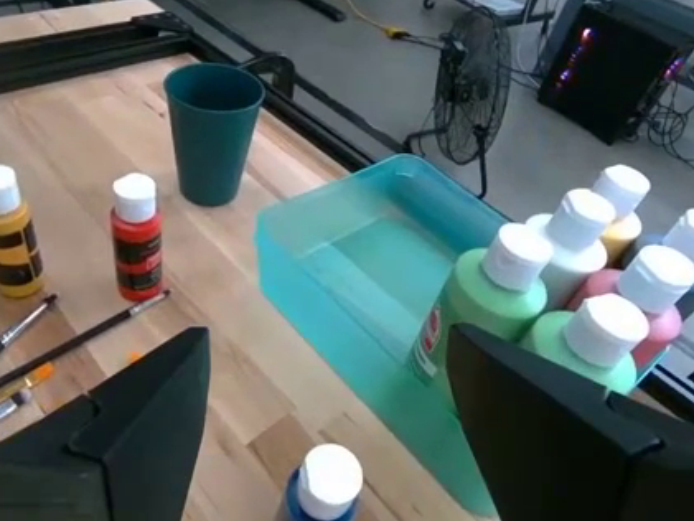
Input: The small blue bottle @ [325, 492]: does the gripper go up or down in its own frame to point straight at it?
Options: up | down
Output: down
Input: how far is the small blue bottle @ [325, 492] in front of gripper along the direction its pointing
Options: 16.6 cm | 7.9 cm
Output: 7.9 cm
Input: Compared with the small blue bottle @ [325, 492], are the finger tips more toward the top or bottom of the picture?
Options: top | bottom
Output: top
